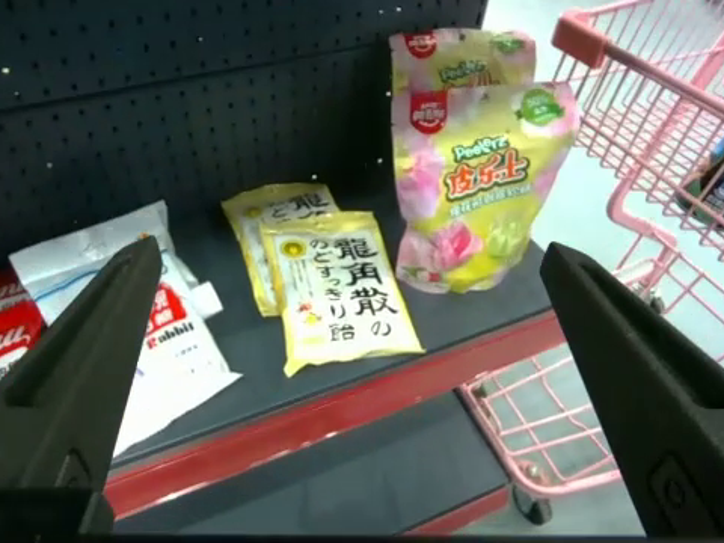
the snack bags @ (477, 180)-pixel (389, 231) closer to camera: the snack bags @ (477, 180)
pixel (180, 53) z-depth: 47.1 cm
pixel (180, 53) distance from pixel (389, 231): 28.8 cm
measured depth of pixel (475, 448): 83.6 cm
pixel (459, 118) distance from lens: 44.7 cm
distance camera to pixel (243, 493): 74.6 cm
